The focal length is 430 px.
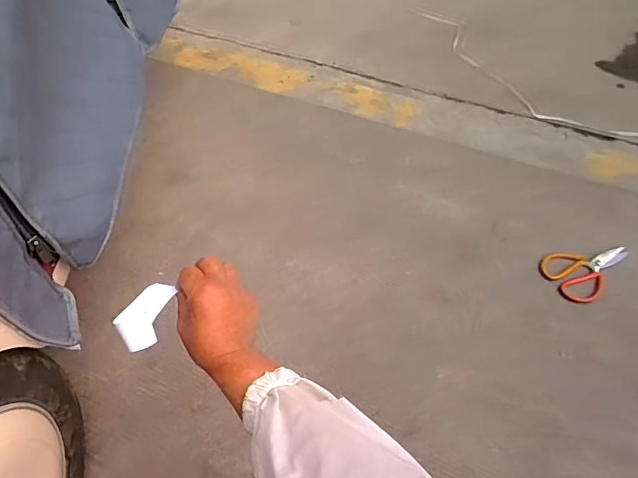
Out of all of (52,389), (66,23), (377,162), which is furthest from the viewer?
(377,162)

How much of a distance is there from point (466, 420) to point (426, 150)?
1.933 feet

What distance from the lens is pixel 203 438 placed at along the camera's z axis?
0.658 m

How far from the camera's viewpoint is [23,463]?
0.454m

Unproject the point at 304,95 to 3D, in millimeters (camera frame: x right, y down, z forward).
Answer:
(-43, -404, 1195)

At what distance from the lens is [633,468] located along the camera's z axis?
0.663m

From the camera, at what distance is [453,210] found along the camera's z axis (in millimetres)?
949

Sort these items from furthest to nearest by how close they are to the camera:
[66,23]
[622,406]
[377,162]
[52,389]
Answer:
[377,162] → [622,406] → [66,23] → [52,389]

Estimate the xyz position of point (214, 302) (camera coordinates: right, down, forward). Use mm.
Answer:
(-104, 63, 419)

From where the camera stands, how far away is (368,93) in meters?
1.221

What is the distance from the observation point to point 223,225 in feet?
2.950

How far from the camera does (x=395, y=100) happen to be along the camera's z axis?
1.211 metres

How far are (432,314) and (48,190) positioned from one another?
0.642 m

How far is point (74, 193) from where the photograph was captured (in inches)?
21.39

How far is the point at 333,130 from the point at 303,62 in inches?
14.08

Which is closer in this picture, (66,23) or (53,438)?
(53,438)

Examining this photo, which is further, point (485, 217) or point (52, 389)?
point (485, 217)

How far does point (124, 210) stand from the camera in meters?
0.940

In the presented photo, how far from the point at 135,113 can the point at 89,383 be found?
474 millimetres

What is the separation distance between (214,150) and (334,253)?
428 mm

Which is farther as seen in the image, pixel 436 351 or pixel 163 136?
pixel 163 136

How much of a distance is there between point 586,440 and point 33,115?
35.77 inches

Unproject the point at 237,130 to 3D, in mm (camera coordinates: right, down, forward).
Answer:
(-213, -284, 1105)
